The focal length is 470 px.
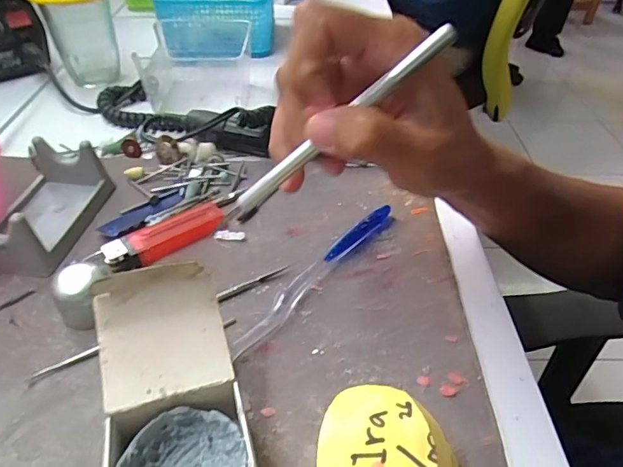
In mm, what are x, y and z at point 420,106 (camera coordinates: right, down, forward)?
(47, -55, 204)

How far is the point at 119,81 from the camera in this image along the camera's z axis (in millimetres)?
511

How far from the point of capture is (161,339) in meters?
0.21

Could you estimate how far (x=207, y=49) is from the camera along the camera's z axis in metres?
0.53

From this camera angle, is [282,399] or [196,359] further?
[282,399]

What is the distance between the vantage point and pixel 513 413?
0.23m

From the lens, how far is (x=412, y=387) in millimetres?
241

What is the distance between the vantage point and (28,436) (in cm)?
22.1

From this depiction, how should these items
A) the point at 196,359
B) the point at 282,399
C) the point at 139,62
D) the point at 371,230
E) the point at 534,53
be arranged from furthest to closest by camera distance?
the point at 534,53
the point at 139,62
the point at 371,230
the point at 282,399
the point at 196,359

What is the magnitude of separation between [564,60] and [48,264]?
2709mm

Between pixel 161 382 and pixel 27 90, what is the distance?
451 millimetres

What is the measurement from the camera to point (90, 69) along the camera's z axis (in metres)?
0.48

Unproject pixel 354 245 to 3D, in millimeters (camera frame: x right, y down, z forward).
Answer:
(29, 8, 310)

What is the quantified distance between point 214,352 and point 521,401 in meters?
0.15

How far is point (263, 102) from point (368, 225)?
24.7 cm

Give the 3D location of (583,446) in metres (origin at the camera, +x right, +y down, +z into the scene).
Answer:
(0.263, 0.205, 0.452)

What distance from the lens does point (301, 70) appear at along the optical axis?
7.39 inches

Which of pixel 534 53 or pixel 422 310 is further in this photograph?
pixel 534 53

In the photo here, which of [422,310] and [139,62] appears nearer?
[422,310]

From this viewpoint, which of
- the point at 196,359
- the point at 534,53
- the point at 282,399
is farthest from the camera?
the point at 534,53

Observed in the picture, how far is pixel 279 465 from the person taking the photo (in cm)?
21.2

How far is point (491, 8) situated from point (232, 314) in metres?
1.36

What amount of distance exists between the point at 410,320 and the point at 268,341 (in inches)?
3.24
